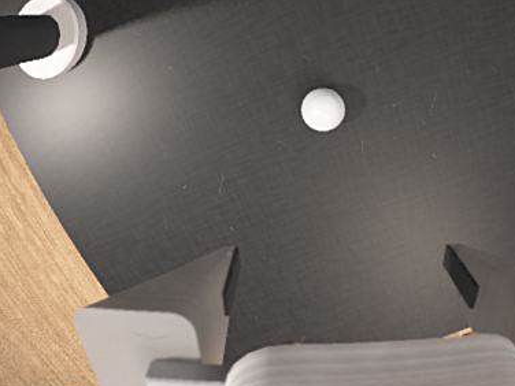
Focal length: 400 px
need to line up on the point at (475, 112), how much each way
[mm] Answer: Move the gripper 170 millimeters right and 11 millimeters up.
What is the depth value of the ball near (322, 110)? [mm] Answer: That's 338 millimeters.
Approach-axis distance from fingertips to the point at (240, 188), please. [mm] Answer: Still 279 millimeters.
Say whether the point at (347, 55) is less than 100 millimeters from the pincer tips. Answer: nope
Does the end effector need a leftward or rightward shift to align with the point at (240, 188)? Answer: Left, that's it.
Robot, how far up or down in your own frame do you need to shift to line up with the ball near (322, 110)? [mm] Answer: A correction of 13 millimeters up.
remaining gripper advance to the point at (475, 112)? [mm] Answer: Approx. 271 millimeters.
